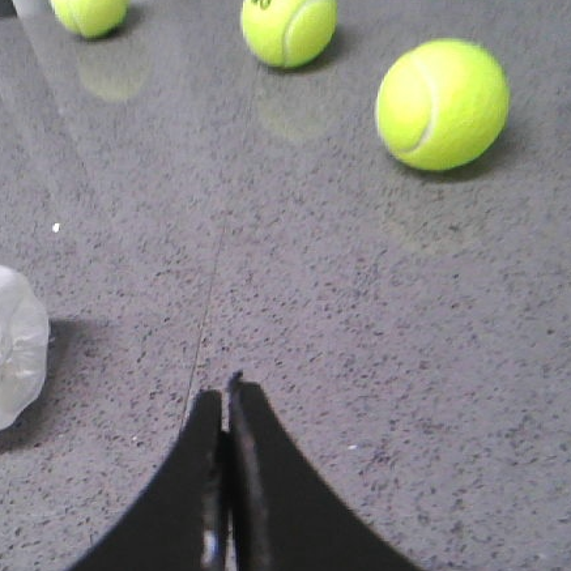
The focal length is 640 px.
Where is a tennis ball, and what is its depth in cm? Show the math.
Position in the image: (444, 94)
Endpoints: (421, 44), (461, 163)
Span in the image = sqrt((461 - 421)^2 + (163 - 44)^2) = 126 px
True span: about 6.5 cm
Depth = focal length * true span / span in the image = 640 * 6.5 / 126 = 33.0 cm
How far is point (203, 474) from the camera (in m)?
0.084
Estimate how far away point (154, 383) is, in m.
0.294
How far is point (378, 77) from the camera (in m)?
0.445
